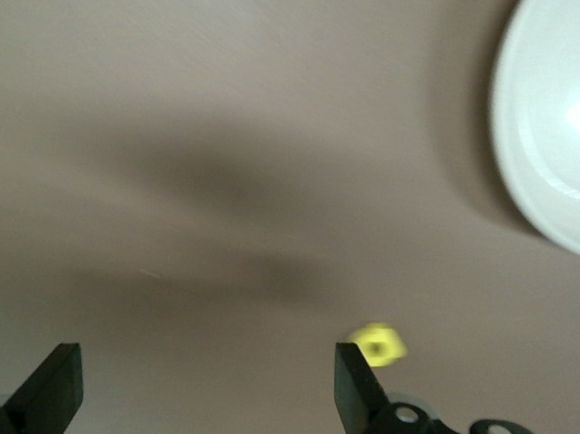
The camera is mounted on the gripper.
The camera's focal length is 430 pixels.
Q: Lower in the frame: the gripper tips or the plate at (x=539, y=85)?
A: the gripper tips
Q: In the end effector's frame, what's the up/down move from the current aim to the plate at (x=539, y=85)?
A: 4.4 inches up
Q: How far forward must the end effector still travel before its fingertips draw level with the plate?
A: 2.9 inches
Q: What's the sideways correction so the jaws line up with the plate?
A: 6.8 inches to the right
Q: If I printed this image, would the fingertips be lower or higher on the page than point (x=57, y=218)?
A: lower
